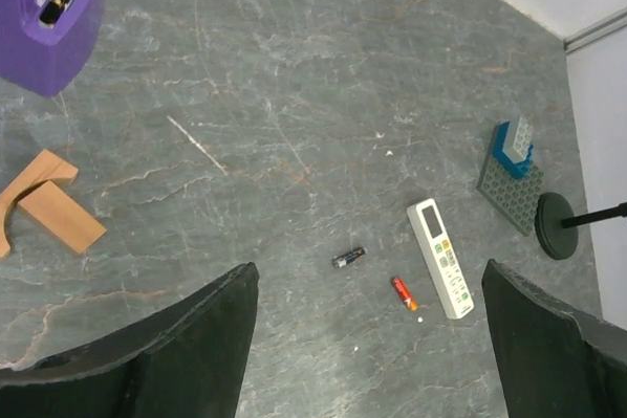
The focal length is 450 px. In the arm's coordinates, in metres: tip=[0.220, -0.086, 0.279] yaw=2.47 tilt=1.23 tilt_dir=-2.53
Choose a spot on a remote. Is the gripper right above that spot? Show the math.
Remote: at (424, 216)
Going straight down, the gripper lands at: (160, 306)
Offset right in the picture: about 0.283 m
Offset up in the picture: about 0.115 m
Picture right, in the arm's axes = (cos(yaw), sin(yaw)) = (cos(2.47), sin(2.47)) = (-0.783, 0.622)
Picture up, in the arm's axes = (-sin(yaw), cos(yaw)) = (-0.622, -0.783)
Move = offset right * picture right + offset up * picture up = 0.283 * (-0.783, 0.622) + 0.115 * (-0.622, -0.783) = (-0.293, 0.086) m
Target = tip + move = (0.220, -0.086) + (-0.293, 0.086) = (-0.073, 0.000) m
Length of the move = sqrt((-0.293)^2 + 0.086^2) = 0.305 m
Lined up (within 0.02 m)? 0.305 >= 0.02, so no
